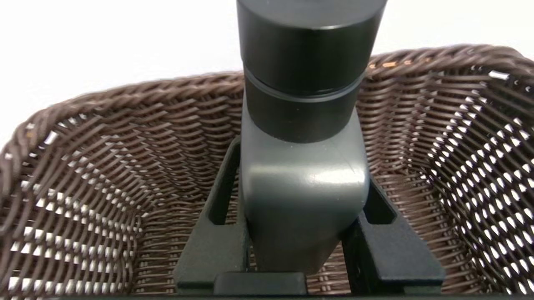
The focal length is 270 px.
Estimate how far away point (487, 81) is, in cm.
16.1
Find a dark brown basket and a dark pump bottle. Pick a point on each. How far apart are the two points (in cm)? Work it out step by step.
Dark brown basket: at (112, 157), depth: about 18.2 cm
Dark pump bottle: at (306, 38), depth: about 5.0 cm
Offset in the image plane: about 11.6 cm
Depth offset = 18.2 - 5.0 = 13.2 cm
Straight-line distance = sqrt(offset in the image plane^2 + depth offset^2) = sqrt(11.6^2 + 13.2^2) = 17.6 cm
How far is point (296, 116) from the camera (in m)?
0.07
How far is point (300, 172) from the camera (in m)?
0.07
